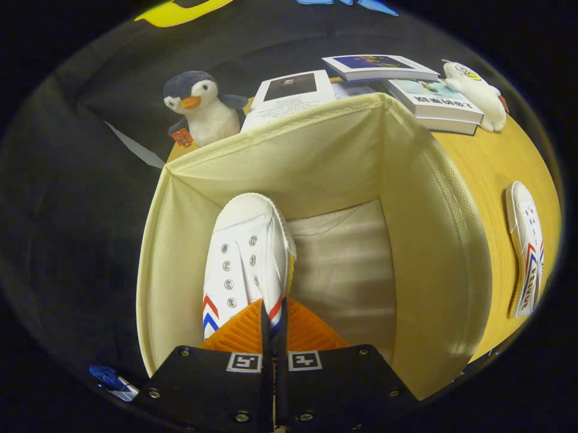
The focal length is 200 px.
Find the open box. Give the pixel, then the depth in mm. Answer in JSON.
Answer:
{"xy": [425, 240], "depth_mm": 111}

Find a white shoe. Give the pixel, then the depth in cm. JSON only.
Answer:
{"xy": [244, 258], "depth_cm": 14.0}

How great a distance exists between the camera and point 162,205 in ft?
0.46

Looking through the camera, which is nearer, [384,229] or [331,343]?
[331,343]

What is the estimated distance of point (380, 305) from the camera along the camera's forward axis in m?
0.20

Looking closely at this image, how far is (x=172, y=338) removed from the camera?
106 millimetres

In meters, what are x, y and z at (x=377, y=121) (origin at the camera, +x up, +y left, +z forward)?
(0.078, -0.064, 0.116)

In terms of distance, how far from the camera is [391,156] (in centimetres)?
13.7

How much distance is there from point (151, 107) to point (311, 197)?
79.6 centimetres

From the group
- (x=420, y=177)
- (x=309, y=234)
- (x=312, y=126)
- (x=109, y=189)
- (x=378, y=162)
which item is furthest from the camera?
(x=109, y=189)

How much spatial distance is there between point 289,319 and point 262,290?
0.03 metres

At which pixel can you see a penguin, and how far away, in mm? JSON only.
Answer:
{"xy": [199, 108], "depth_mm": 279}

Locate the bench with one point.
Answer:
(491,162)

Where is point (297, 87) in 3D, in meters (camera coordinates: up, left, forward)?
(0.307, -0.023, 0.326)

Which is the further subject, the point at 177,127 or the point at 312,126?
the point at 177,127

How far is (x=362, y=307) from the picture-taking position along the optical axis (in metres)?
0.20

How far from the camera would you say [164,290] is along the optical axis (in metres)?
0.12

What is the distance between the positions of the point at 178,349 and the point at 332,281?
20.2cm

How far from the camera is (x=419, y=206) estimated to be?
11.2 cm

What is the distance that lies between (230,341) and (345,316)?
17.6 centimetres

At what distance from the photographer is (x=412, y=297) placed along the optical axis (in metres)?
0.14
